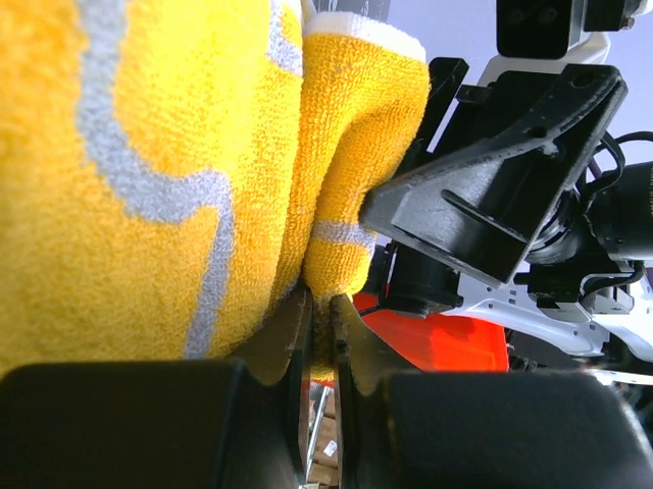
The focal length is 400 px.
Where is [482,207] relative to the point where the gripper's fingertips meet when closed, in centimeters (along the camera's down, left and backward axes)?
(-3.7, -6.7, -1.8)

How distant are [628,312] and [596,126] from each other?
21.9cm

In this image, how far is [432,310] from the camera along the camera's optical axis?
17.90 inches

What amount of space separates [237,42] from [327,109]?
0.040m

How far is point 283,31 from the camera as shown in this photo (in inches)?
3.91

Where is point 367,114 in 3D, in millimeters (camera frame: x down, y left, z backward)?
(-44, -13, -131)

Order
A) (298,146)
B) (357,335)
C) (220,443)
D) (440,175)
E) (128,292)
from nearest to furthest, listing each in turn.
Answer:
(220,443), (128,292), (357,335), (298,146), (440,175)

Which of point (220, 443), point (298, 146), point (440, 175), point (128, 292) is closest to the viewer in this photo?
point (220, 443)

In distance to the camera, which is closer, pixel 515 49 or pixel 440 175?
pixel 440 175

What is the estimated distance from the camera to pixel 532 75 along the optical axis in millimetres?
196

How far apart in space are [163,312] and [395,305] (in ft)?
1.260

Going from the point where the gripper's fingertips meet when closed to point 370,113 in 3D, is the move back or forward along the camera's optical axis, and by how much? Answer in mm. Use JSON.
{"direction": "back", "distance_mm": 18}

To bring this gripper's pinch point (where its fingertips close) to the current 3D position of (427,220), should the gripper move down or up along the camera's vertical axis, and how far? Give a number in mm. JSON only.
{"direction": "up", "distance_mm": 30}

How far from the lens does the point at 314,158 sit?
4.96 inches

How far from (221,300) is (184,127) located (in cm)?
4.4

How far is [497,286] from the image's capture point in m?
0.174

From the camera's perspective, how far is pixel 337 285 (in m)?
0.141

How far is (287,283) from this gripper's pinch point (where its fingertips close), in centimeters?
1.8

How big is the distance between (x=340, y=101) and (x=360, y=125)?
1.5 cm

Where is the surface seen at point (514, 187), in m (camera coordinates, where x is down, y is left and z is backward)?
(-0.027, -0.082, -0.174)

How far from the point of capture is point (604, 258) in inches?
10.45

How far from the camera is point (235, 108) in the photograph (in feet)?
0.292

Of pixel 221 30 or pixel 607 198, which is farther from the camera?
pixel 607 198

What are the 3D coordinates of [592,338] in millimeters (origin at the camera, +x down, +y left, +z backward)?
(102, -298, -443)

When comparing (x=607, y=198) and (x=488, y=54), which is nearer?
(x=607, y=198)

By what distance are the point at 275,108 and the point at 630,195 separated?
0.214 m

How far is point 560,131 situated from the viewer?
0.509 feet
